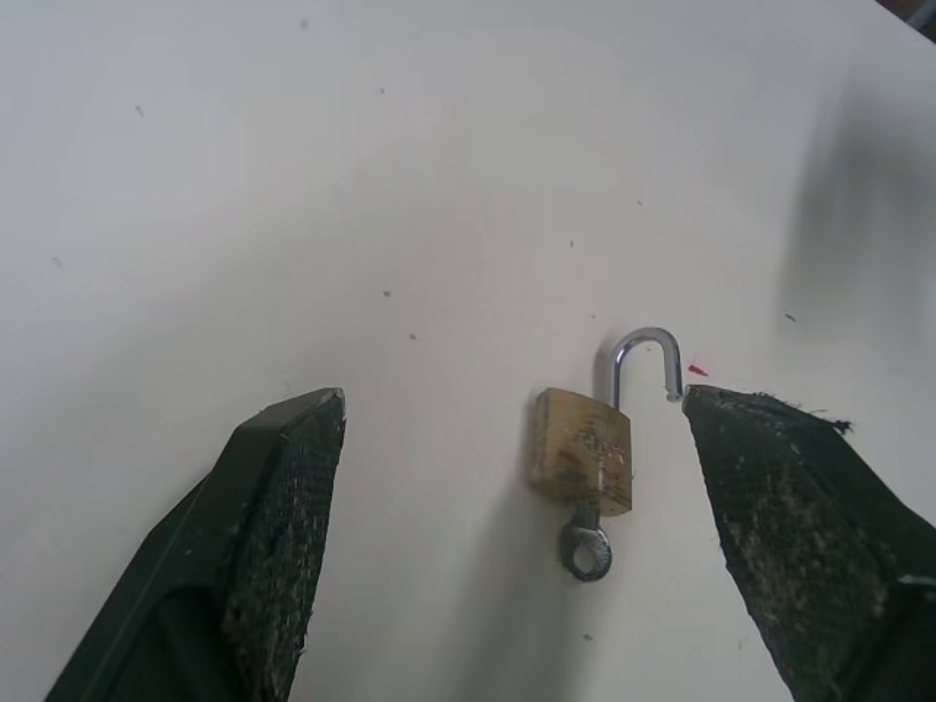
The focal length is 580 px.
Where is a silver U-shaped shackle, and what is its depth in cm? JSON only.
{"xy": [582, 533], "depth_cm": 12.7}
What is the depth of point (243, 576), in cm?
6.2
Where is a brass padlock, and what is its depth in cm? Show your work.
Location: (579, 467)
Edges: (533, 418), (631, 458)
Size in pixels = √((631 - 533)² + (458 - 418)²) = 106 px
True size ≈ 2.4 cm
Distance = focal length · true size / size in pixels = 580 · 2.4 / 106 = 13.1 cm
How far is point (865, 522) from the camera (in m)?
0.062
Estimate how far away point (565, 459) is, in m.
0.127
